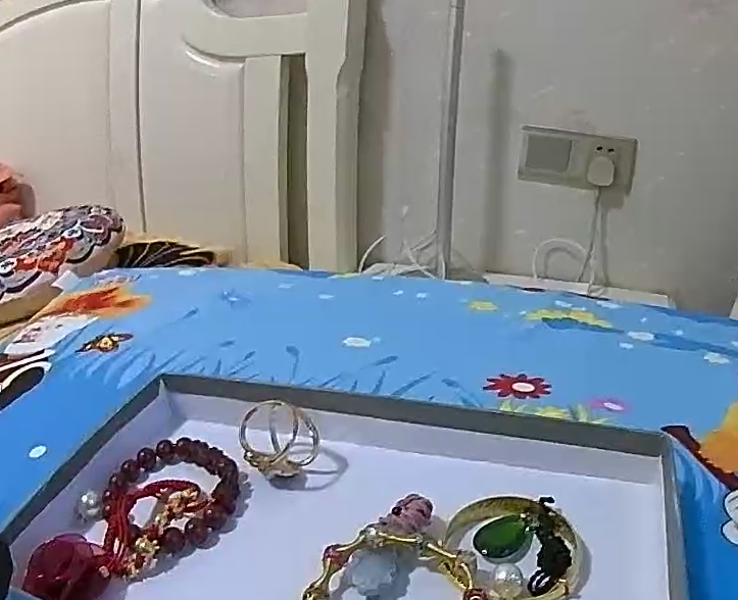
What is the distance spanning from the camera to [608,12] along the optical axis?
83.6 cm

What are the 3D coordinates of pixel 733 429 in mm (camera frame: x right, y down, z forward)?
(220, 73, 331)

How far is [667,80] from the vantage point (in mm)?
836

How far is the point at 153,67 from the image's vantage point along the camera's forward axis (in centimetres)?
109.1

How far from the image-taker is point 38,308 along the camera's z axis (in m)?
0.831

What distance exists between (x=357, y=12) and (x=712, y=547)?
91.4cm

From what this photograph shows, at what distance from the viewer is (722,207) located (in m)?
0.863

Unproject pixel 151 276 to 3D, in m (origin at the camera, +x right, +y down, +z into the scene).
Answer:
(-0.222, -0.034, 0.618)

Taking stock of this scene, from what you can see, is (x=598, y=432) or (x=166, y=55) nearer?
(x=598, y=432)

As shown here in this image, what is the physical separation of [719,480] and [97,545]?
1.069ft

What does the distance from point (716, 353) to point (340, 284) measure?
0.318 m

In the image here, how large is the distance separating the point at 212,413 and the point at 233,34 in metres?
0.845

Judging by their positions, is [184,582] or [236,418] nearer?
[184,582]

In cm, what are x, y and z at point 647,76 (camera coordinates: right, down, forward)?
(38.6, -35.8, 84.5)

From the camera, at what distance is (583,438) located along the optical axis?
290 mm

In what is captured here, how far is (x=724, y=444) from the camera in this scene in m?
0.318

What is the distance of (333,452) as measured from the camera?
330mm

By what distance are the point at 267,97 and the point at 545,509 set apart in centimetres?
92.2

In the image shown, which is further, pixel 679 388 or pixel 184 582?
pixel 679 388

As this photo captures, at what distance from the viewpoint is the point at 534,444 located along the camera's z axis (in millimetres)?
300

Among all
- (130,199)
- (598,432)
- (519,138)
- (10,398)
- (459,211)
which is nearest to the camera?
(598,432)

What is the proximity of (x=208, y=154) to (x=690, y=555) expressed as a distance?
104.9 cm

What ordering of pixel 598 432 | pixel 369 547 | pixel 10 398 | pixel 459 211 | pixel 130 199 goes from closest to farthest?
pixel 369 547
pixel 598 432
pixel 10 398
pixel 459 211
pixel 130 199
